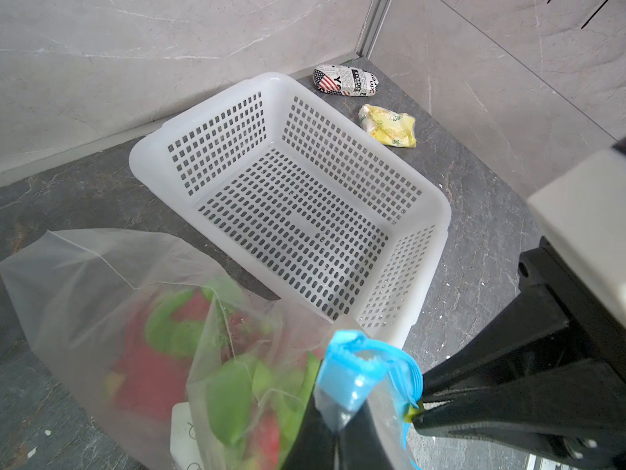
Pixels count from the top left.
Estimate the distance that separates the surface at x=329, y=38 and the surface at x=353, y=413. Give it in inches. No need to be exact. Return JSON.
Answer: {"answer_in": 30}
Can you tell how much farther the camera is from the surface at x=329, y=38 than from the surface at x=284, y=43, in inches? No need to be exact. Return JSON.
Answer: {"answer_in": 3}
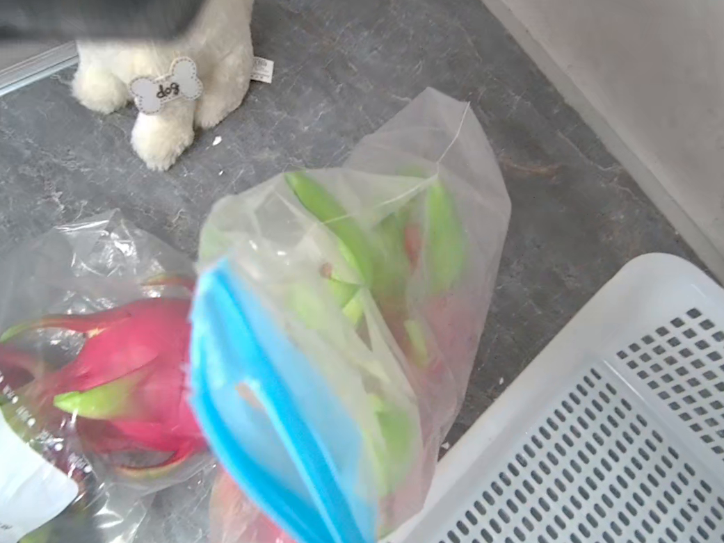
Estimate the distance that separates the surface at x=208, y=117 and the surface at x=338, y=114. Give it in inches. No need to be exact. Return JSON.
Answer: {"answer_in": 5}
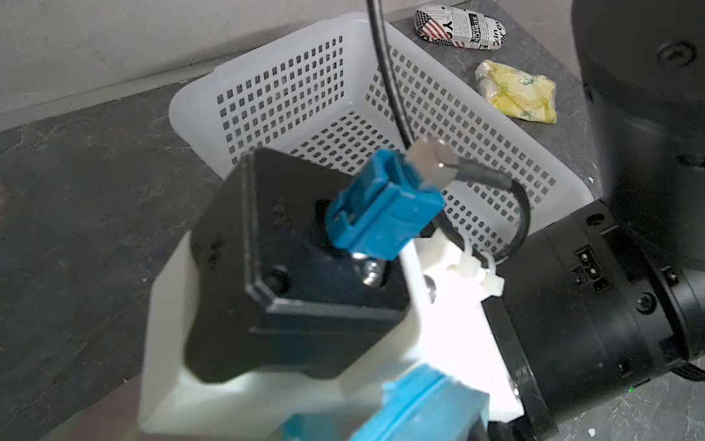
Estimate the distance that separates the surface at x=62, y=362 and the surface at x=337, y=276. Give it in inches. No need to be exact. Return JSON.
Answer: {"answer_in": 15}
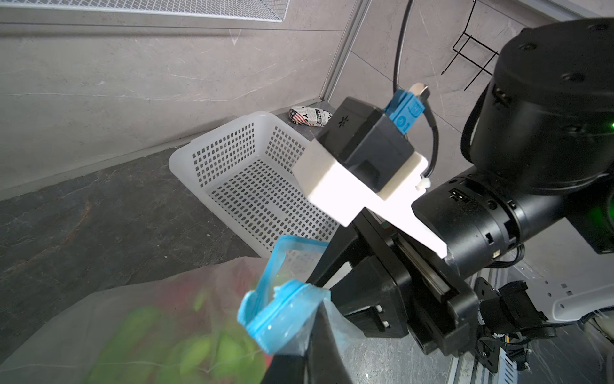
Estimate the distance that separates the surface at x=276, y=347 and the surface at x=89, y=61. Give it in inches. No need to be exact. Return JSON.
Answer: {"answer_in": 19}
